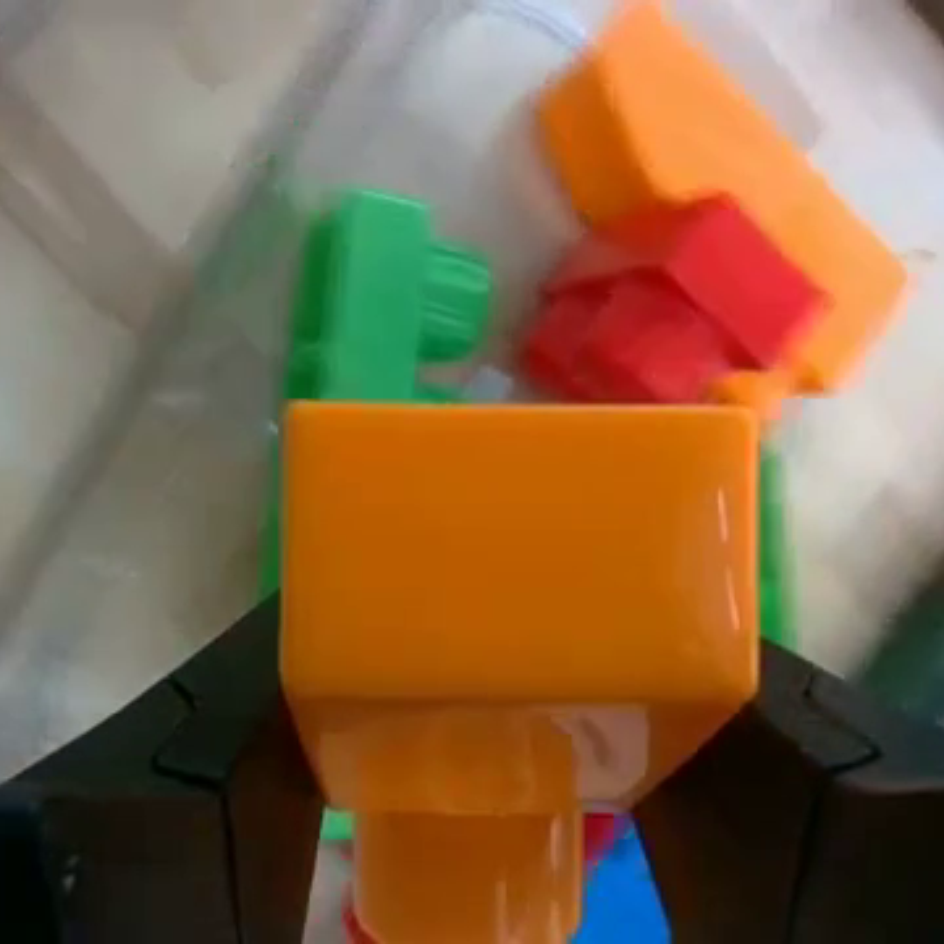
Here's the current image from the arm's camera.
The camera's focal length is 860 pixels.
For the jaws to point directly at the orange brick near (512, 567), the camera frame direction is up.
